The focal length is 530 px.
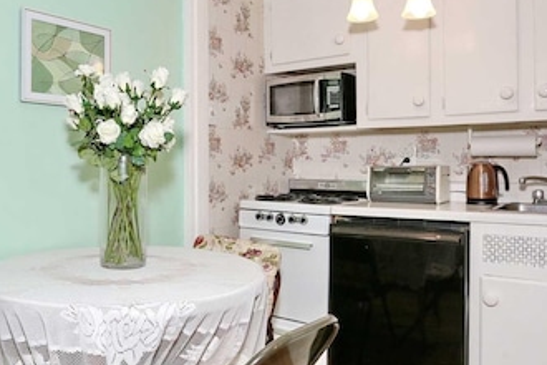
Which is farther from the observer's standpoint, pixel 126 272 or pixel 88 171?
pixel 88 171

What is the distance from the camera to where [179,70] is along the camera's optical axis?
106 inches

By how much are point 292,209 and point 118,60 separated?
1.22m

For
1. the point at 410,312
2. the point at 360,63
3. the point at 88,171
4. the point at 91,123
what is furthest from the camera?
the point at 360,63

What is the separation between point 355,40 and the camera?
3.14 m

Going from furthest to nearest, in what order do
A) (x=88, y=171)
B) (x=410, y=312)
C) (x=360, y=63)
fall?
(x=360, y=63) → (x=410, y=312) → (x=88, y=171)

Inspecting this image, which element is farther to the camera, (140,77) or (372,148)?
(372,148)

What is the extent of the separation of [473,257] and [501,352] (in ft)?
1.39

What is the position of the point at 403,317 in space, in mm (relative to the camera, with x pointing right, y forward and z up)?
(599, 2589, -635)

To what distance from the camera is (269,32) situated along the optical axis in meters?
3.45

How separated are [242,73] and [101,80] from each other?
1785 millimetres

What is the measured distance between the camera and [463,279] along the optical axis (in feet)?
8.16

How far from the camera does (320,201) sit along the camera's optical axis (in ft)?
10.1

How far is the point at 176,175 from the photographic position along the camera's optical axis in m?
2.66

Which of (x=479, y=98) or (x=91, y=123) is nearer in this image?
(x=91, y=123)

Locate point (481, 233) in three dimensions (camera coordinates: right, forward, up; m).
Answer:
(0.92, 2.52, -0.23)

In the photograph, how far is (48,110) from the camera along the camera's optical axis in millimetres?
2021

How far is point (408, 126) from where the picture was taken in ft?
10.1

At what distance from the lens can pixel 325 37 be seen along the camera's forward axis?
324cm

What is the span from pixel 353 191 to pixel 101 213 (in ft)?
6.94

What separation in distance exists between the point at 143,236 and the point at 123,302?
46 centimetres

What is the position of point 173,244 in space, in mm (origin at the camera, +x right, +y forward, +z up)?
(-519, 2651, -317)

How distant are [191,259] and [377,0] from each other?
1.99 metres
